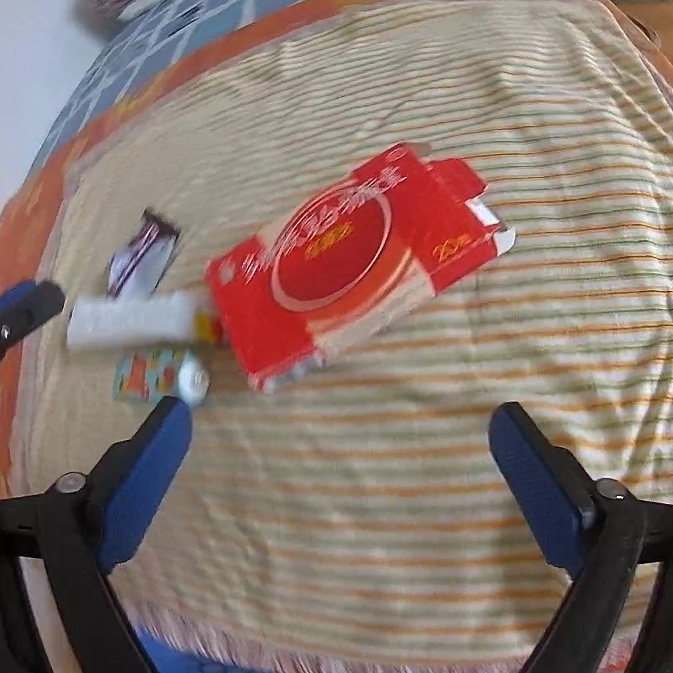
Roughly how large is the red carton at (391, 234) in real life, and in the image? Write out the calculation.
Physical size ≈ 15.4 cm
Edges: (228, 337), (481, 178)
Apparent size = √((481 - 228)² + (337 - 178)²) = 299 px
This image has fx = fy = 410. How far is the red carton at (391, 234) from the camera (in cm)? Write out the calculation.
Depth = focal length · physical size / apparent size = 410 · 15.4 / 299 = 21.1 cm
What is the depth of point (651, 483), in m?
0.124
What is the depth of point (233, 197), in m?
0.288
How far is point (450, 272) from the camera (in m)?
0.186
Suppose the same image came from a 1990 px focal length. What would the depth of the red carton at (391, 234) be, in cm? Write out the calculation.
Depth = focal length · physical size / apparent size = 1990 · 15.4 / 299 = 102.5 cm
